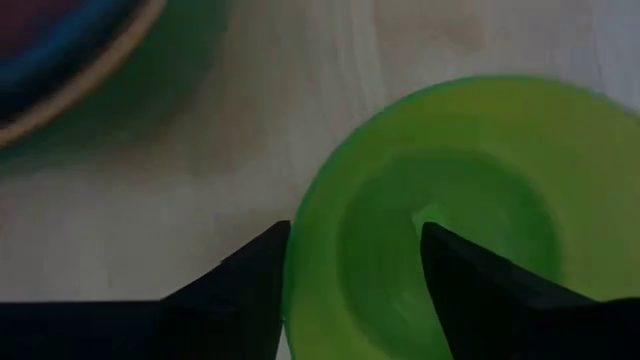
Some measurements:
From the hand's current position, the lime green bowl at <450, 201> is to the right.
